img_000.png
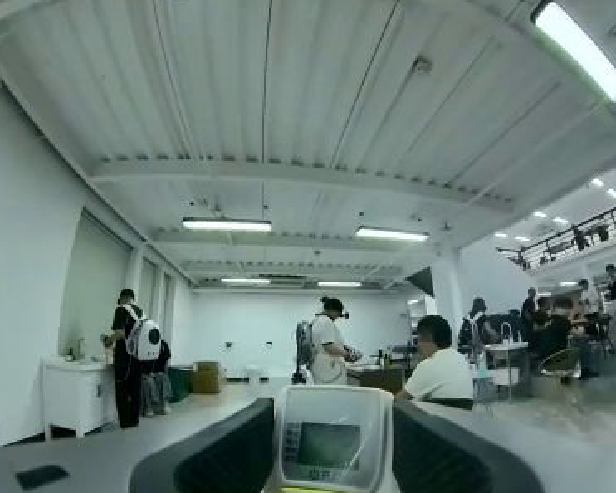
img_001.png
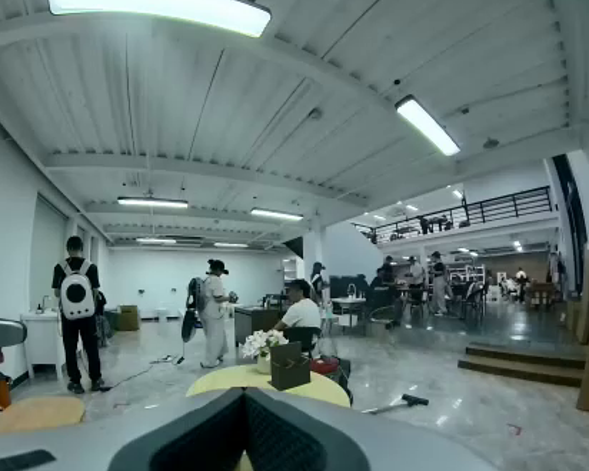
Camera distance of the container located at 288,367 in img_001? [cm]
74 cm.
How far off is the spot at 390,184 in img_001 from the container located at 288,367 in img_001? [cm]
409 cm.
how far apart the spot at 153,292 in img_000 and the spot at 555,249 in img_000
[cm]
762 cm.
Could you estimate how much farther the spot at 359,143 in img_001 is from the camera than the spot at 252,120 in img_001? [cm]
57 cm.
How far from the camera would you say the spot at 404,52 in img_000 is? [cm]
150 cm.
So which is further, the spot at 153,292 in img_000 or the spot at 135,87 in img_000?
The spot at 153,292 in img_000.
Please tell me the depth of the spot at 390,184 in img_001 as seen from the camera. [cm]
410 cm.
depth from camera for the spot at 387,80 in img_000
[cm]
174 cm.
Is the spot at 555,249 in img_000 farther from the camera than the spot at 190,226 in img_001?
No.
